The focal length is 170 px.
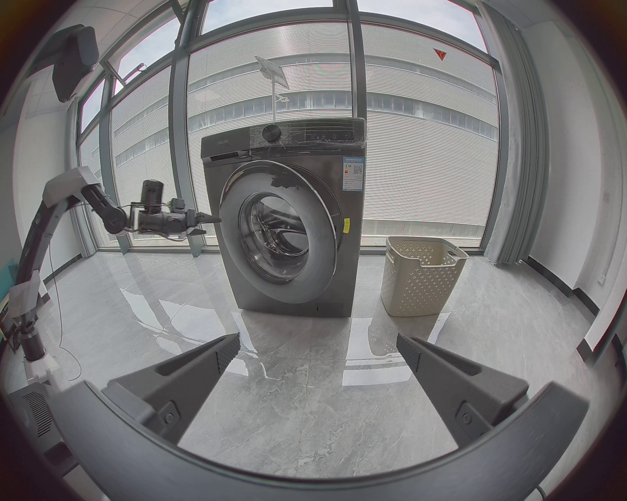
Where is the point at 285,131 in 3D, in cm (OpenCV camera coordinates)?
(-9.0, -37.3, 46.3)

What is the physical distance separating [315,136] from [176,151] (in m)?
1.367

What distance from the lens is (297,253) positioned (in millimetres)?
663

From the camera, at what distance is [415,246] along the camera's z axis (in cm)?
85.4

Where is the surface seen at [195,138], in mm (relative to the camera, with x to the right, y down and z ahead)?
(-1034, -976, 1124)

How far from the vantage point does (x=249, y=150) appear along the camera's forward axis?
49.2 centimetres

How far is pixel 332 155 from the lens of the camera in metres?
0.488

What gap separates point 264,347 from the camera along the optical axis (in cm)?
65.6

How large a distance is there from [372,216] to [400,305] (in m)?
0.800

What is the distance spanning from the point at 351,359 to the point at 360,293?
430 mm

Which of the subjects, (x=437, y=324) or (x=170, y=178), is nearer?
(x=437, y=324)

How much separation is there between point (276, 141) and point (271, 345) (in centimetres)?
78.4

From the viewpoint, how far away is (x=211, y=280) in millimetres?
1099

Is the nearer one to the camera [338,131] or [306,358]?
[338,131]

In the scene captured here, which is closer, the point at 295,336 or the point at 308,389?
the point at 308,389

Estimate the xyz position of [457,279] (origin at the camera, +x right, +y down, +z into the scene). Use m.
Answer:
(0.679, 0.136, 0.657)

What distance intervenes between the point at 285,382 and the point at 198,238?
1.499 metres

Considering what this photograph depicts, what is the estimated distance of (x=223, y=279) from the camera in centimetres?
111.6

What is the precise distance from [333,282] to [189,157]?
1615 mm

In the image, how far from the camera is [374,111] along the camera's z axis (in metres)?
0.943

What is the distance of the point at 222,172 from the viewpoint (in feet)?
1.765

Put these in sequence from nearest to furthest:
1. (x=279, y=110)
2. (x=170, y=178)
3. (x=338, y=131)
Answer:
(x=338, y=131), (x=279, y=110), (x=170, y=178)

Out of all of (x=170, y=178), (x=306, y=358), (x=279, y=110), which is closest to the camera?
(x=306, y=358)
